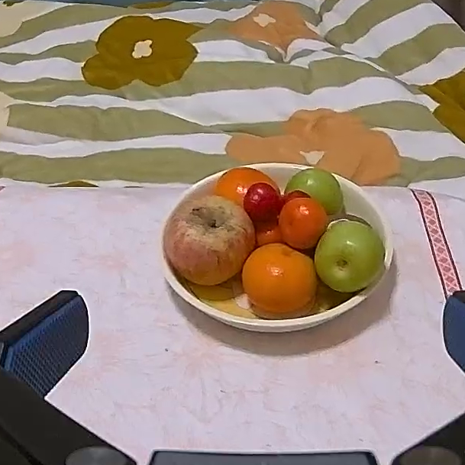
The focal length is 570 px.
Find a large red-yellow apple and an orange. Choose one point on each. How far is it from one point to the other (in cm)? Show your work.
Large red-yellow apple: at (208, 234), depth ≈ 43.4 cm
Orange: at (280, 276), depth ≈ 42.5 cm
Offset in the image plane ≈ 6.3 cm
Depth offset = 43.4 − 42.5 = 0.9 cm
Straight-line distance = √(offset in the image plane² + depth offset²) = √(6.3² + 0.9²) = 6.4 cm
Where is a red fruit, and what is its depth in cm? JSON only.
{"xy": [263, 200], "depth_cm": 46.3}
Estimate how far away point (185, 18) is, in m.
1.32
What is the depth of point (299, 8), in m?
1.42
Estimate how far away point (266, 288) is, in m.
0.43
